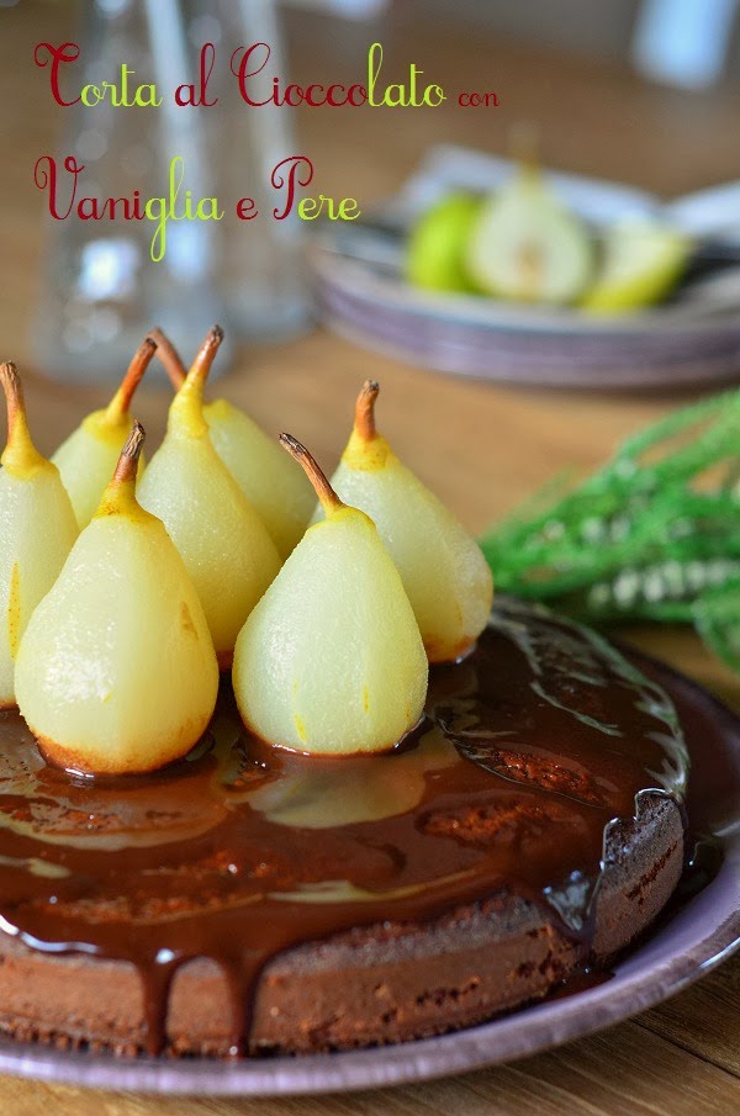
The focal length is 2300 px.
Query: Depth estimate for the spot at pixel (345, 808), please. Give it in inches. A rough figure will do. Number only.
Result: 23
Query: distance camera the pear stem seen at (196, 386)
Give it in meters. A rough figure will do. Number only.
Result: 0.65
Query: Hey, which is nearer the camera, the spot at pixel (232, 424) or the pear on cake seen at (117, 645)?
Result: pear on cake seen at (117, 645)
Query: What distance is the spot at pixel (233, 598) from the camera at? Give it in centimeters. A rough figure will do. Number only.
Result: 64
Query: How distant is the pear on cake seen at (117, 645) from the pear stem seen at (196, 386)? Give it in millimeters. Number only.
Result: 89
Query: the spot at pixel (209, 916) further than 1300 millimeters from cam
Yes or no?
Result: no
